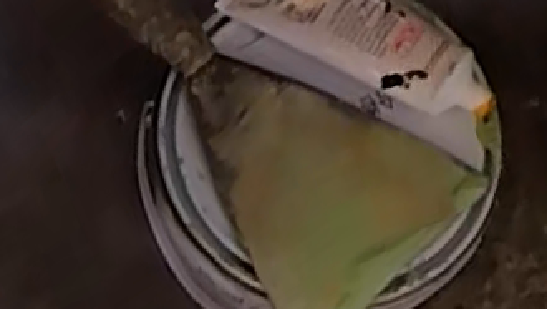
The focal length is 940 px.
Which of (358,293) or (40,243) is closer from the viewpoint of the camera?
(358,293)

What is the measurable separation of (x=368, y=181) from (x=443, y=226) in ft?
0.12

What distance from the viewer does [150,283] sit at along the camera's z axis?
0.56 metres

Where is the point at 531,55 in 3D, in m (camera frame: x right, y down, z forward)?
(0.163, -0.063, 0.610)

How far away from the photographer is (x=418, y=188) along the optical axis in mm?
422

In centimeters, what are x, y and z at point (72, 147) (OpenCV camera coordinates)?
(-12.4, -0.4, 57.0)

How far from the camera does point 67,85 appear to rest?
58.0cm

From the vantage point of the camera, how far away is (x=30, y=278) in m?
0.56

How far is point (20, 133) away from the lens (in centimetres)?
57.7

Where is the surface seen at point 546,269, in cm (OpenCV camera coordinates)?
(16.1, 6.8, 57.7)

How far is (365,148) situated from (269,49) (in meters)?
0.06

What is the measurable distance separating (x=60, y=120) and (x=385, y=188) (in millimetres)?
241

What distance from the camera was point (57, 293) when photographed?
55.7 cm

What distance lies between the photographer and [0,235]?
56.7 centimetres

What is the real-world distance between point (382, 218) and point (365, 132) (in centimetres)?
3.9

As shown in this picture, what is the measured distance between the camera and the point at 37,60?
58.5 cm

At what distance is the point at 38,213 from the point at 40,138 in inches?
1.82

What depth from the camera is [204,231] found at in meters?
0.42

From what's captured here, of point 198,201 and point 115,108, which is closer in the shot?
point 198,201

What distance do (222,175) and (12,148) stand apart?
0.702 feet

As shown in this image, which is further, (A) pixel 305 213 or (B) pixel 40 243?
(B) pixel 40 243
